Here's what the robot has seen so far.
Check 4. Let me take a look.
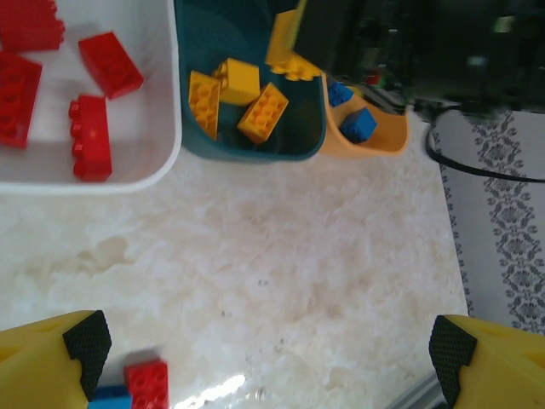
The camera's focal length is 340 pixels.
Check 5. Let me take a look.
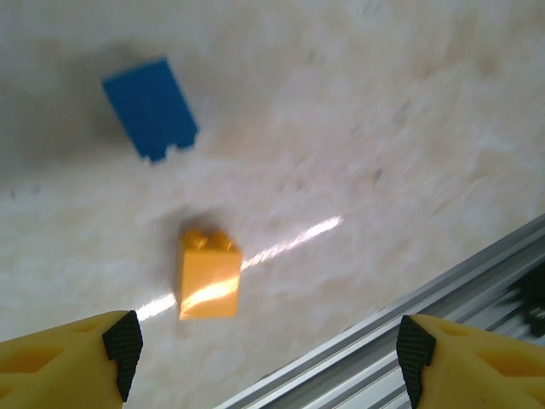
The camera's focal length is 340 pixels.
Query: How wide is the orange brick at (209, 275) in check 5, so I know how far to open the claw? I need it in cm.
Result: 3.4 centimeters
